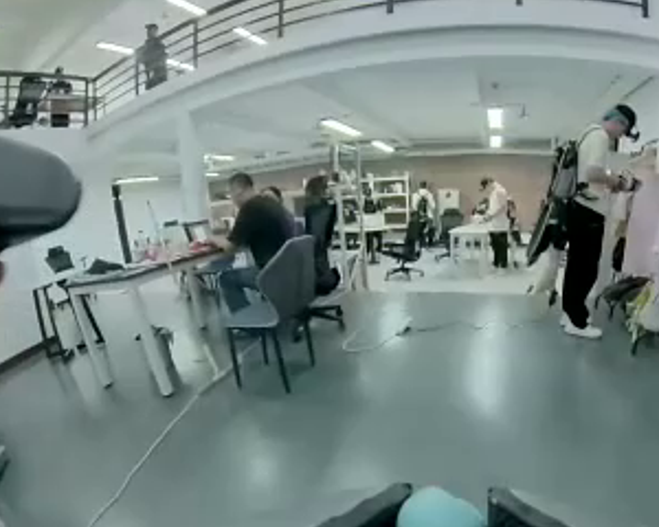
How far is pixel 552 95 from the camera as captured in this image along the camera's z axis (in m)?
3.417

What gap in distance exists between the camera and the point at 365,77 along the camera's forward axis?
11.381 ft

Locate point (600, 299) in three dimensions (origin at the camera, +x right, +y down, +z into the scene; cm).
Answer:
(227.3, 24.0, 217.7)

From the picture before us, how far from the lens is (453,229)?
15.028 feet

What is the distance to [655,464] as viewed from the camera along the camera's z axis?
0.679 metres

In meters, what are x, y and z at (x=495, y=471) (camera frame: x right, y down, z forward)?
(0.563, 0.768, 0.957)

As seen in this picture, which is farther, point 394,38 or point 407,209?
point 407,209

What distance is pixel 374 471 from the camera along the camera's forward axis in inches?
44.43

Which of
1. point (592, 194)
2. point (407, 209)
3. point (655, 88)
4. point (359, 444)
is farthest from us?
point (407, 209)

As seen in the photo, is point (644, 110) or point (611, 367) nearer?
point (611, 367)

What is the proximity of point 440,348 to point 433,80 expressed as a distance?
9.736ft

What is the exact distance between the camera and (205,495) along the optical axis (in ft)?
3.846

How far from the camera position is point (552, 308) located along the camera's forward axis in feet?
8.016

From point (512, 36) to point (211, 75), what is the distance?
10.412 feet

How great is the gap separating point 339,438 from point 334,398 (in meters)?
0.330

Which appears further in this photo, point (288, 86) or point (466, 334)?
point (288, 86)

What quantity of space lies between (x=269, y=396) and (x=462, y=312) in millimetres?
1719

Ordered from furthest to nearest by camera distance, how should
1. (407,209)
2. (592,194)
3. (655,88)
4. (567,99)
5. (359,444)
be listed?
(407,209) → (567,99) → (655,88) → (592,194) → (359,444)

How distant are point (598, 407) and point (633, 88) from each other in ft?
11.944

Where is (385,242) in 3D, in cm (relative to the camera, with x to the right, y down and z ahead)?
(82.6, -32.7, 507.9)

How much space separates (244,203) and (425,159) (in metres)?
3.447

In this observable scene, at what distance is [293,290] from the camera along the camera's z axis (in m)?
1.788

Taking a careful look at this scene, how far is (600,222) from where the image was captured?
1642mm
